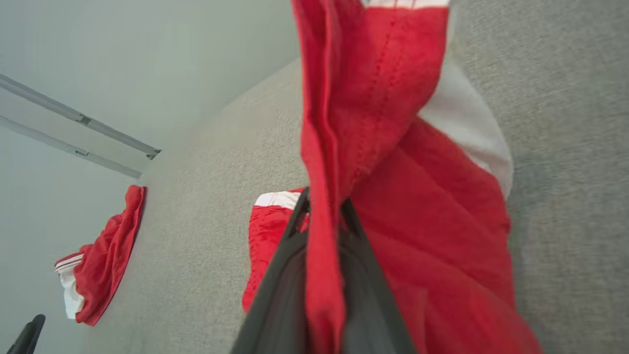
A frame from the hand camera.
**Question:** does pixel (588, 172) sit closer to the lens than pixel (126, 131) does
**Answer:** Yep

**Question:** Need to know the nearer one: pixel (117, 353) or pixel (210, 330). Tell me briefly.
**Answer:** Pretty sure it's pixel (210, 330).

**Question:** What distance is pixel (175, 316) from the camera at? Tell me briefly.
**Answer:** About 31.6 centimeters from the camera.

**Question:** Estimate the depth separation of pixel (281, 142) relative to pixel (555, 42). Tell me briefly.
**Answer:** By about 13.7 centimeters.

